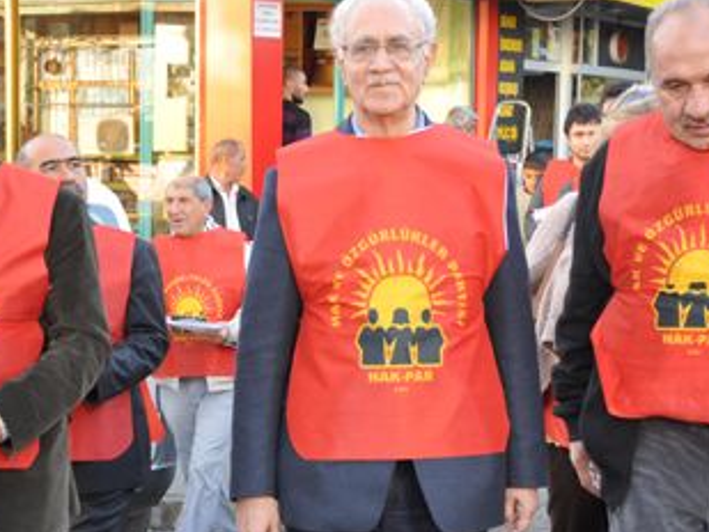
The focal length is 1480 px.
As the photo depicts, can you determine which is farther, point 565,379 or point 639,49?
point 639,49

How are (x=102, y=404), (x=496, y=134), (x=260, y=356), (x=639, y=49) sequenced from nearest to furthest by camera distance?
(x=260, y=356) → (x=102, y=404) → (x=496, y=134) → (x=639, y=49)

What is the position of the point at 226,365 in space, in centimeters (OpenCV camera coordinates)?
(-60, 47, 690)

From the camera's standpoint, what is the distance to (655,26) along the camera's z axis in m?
3.48

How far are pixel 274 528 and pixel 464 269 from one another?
0.76 m

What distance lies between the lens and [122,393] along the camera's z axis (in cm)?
489

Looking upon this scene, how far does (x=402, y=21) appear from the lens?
11.2ft

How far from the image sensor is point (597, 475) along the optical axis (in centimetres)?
371

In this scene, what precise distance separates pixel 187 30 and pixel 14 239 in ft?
29.3

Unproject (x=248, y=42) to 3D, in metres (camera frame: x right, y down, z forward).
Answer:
(-0.83, -1.75, 11.57)

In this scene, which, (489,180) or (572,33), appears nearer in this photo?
(489,180)

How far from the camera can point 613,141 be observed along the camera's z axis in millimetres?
3633

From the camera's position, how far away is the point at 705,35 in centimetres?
337

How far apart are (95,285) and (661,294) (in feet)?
4.42

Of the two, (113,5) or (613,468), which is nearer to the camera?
(613,468)

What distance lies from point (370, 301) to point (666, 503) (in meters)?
0.85

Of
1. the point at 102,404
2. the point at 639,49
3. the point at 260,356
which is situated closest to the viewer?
the point at 260,356

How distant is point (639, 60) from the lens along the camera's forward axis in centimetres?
1954

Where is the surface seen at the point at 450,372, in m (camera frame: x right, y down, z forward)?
(0.22, 0.25, 3.44)

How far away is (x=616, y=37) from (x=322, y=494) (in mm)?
15972

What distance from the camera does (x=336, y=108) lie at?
14.2 metres

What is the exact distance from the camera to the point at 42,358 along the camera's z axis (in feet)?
11.1

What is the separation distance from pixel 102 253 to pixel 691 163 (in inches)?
91.0
